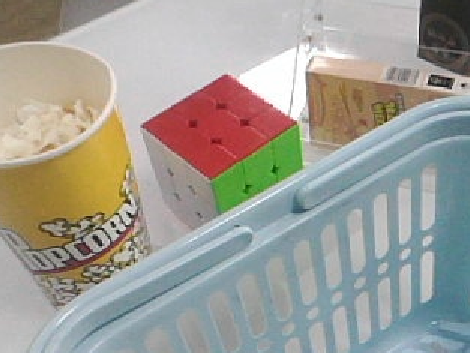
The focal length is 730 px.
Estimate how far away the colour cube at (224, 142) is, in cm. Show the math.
Real span ≈ 11.4 cm
Opposite edges: (160, 180), (280, 111)
Apparent span = √((280 - 160)² + (180 - 111)²) = 138 px
Depth = focal length × real span / apparent span = 730 × 11.4 / 138 = 60.3 cm
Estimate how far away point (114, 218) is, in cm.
50.5
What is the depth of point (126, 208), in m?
0.514
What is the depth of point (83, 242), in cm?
49.8
